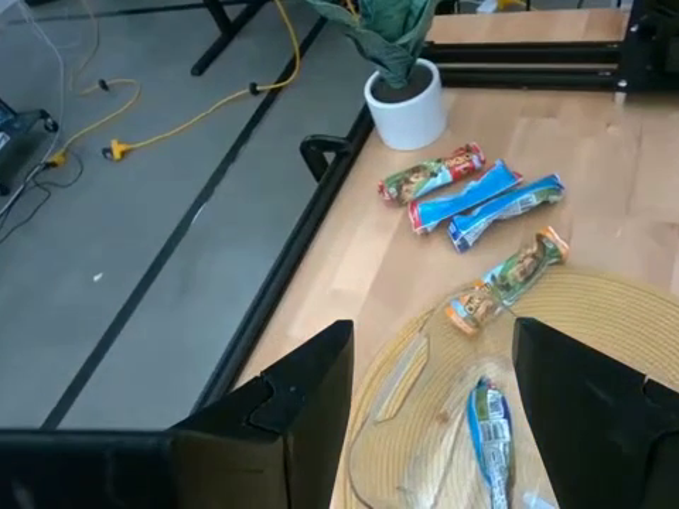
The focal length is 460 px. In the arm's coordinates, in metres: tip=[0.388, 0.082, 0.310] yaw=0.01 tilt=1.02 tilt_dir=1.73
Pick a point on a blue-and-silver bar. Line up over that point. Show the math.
Blue-and-silver bar: at (490, 433)
Spot straight below the gripper: below the image
Gap right in the image ≈ 0.012 m
Gap up in the image ≈ 0.061 m
Image right, in the arm's axes = (cos(yaw), sin(yaw)) = (cos(0.01), sin(0.01)) = (1.000, 0.010)
Image up, in the arm's axes = (-sin(yaw), cos(yaw)) = (-0.010, 1.000)
Move = gap right · image right + gap up · image up = 0.012 · (1.000, 0.010) + 0.061 · (-0.010, 1.000) = (0.011, 0.061) m
Target = tip + move = (0.388, 0.082) + (0.011, 0.061) = (0.399, 0.143) m
Length of the move = √(0.011² + 0.061²) = 0.062 m
Lined up already (within 0.02 m)? 0.062 ≥ 0.02, so no
